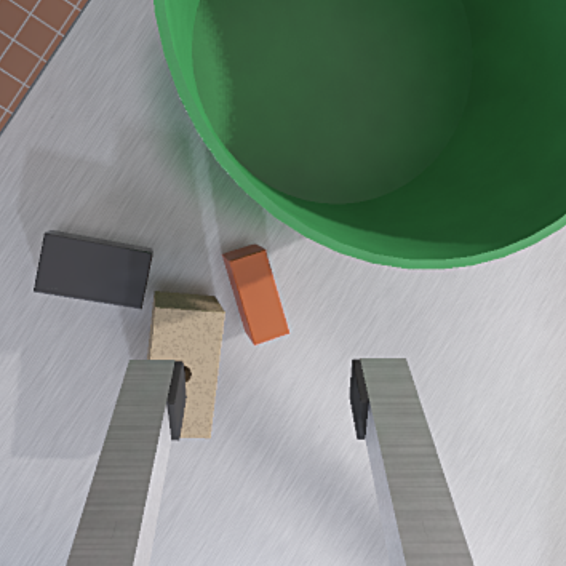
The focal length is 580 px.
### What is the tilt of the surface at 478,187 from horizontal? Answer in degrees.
81°

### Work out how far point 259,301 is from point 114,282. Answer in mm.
84 mm

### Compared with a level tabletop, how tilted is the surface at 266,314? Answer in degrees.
0°

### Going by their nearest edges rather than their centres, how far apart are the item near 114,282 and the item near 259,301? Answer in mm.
42 mm

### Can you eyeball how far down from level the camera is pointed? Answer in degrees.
74°

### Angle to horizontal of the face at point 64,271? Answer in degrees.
0°

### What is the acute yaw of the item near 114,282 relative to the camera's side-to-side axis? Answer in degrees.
12°

